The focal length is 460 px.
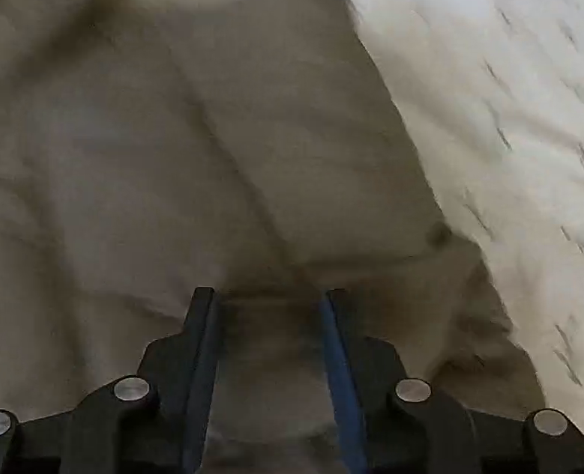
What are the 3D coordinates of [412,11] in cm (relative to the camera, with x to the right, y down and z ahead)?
(7.5, -13.5, 25.1)

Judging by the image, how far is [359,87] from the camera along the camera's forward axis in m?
0.154

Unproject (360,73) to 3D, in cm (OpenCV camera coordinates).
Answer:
(2.5, -5.7, 15.6)

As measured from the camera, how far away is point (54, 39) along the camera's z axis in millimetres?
244

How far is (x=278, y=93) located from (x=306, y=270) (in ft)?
0.209

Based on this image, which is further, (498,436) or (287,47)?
(287,47)

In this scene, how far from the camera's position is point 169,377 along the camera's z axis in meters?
0.086

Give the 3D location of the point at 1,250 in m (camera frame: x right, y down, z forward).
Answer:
(-0.105, 0.008, 0.146)

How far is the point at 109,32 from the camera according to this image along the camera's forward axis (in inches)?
10.15

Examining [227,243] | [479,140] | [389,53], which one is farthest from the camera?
[389,53]

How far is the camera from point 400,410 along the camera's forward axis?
0.076 meters

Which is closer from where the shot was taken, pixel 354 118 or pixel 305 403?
pixel 305 403

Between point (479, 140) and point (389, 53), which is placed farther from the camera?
point (389, 53)

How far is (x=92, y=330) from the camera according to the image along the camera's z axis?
0.129 meters

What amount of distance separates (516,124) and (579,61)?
0.249 ft

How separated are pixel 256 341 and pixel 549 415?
74 millimetres

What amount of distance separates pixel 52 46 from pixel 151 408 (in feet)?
0.847

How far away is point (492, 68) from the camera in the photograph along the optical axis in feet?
0.710

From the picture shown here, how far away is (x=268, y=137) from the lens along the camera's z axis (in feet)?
0.484

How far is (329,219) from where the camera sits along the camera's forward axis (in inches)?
5.35

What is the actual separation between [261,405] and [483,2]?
0.264 metres

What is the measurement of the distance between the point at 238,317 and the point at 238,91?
0.265 ft

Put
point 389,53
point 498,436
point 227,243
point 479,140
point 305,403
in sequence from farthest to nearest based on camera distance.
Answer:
point 389,53, point 479,140, point 227,243, point 305,403, point 498,436
